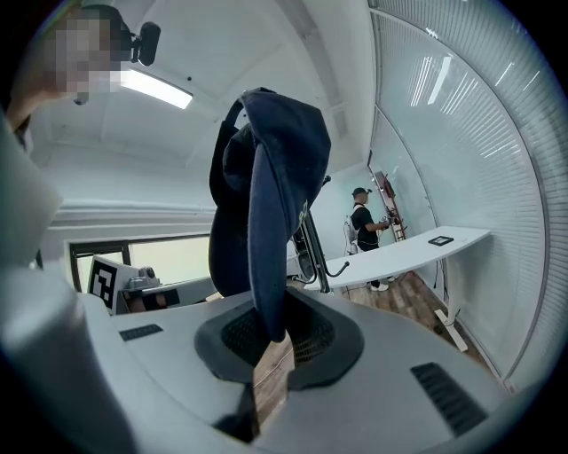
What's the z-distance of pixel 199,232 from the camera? 2.38 m
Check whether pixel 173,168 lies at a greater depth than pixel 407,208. yes
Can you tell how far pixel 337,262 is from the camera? 1.14 m
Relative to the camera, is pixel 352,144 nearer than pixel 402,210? no
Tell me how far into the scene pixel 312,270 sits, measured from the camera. 0.51 m
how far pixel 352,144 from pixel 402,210 2.29 m
